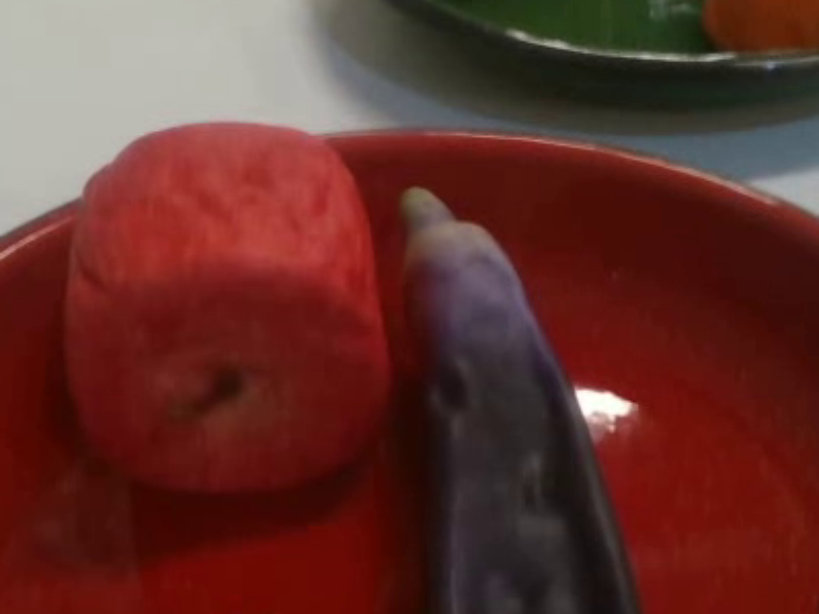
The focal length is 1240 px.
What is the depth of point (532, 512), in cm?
21.6
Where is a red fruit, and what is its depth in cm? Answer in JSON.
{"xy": [228, 360], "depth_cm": 23.5}
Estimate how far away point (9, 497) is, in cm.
26.2
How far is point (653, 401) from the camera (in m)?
0.28
